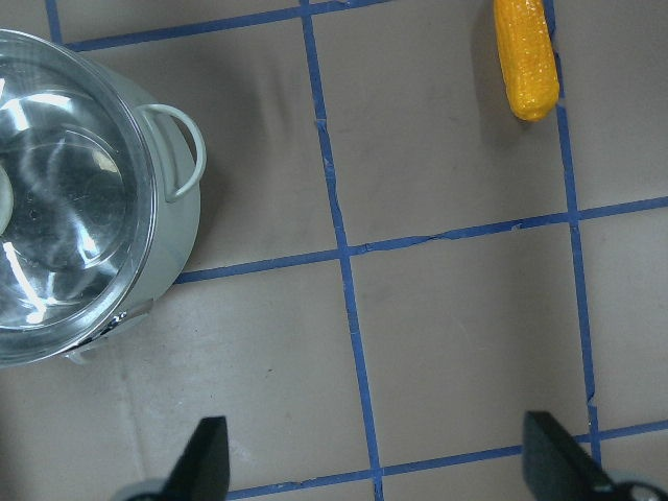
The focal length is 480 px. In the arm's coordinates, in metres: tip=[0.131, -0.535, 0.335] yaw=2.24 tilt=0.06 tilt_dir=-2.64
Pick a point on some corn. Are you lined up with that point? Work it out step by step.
Corn: at (523, 37)
Going straight down, the gripper lands at: (346, 295)
Gap right in the picture ~ 0.162 m
Gap up in the picture ~ 0.239 m
Picture right, in the arm's axes = (cos(yaw), sin(yaw)) = (cos(2.24), sin(2.24)) = (-0.620, 0.784)
Picture up, in the arm's axes = (-sin(yaw), cos(yaw)) = (-0.784, -0.620)
Move = gap right * picture right + gap up * picture up = 0.162 * (-0.620, 0.784) + 0.239 * (-0.784, -0.620) = (-0.288, -0.021) m
Goal = tip + move = (0.131, -0.535) + (-0.288, -0.021) = (-0.157, -0.556) m
Length of the move = sqrt((-0.288)**2 + (-0.021)**2) = 0.289 m
Lined up (within 0.02 m)? 0.289 >= 0.02, so no
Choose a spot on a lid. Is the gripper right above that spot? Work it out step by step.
Lid: at (77, 182)
Going straight down, the gripper lands at: (346, 295)
Gap right in the picture ~ -0.244 m
Gap up in the picture ~ 0.114 m
Picture right, in the arm's axes = (cos(yaw), sin(yaw)) = (cos(2.24), sin(2.24)) = (-0.620, 0.784)
Picture up, in the arm's axes = (-sin(yaw), cos(yaw)) = (-0.784, -0.620)
Move = gap right * picture right + gap up * picture up = -0.244 * (-0.620, 0.784) + 0.114 * (-0.784, -0.620) = (0.062, -0.262) m
Goal = tip + move = (0.131, -0.535) + (0.062, -0.262) = (0.193, -0.797) m
Length of the move = sqrt(0.062**2 + (-0.262)**2) = 0.269 m
Lined up (within 0.02 m)? 0.269 >= 0.02, so no
